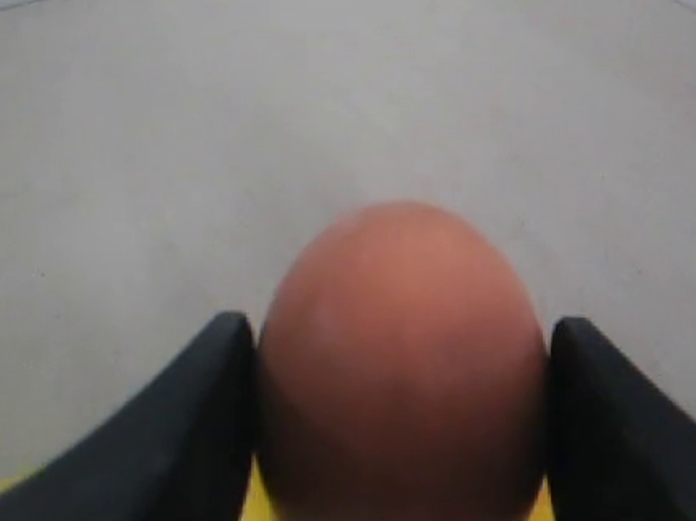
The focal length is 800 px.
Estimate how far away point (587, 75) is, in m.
0.501
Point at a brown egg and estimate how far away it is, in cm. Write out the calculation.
Pixel: (401, 347)
Edge pixels: (259, 392), (543, 392)
Size in pixels = 543 - 259 = 284 px
Physical size ≈ 3.7 cm
Depth = focal length × physical size / size in pixels = 800 × 3.7 / 284 = 10.4 cm
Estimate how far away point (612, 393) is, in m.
0.093
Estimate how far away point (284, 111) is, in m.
0.487
